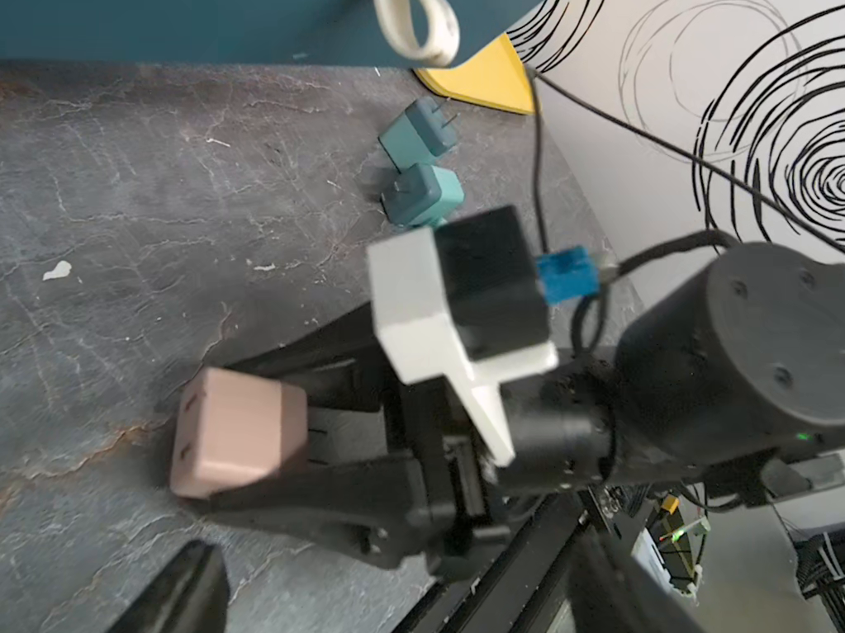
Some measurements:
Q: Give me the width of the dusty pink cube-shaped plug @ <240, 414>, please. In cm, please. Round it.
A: 5 cm wide.
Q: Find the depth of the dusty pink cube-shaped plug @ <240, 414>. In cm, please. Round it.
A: Its depth is about 21 cm.
